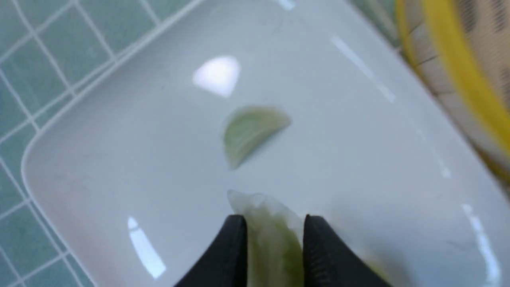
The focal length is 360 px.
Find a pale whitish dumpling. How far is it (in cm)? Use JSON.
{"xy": [257, 120], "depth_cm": 21.3}
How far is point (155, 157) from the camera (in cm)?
22.7
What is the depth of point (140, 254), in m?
0.237
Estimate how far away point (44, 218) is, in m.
0.246
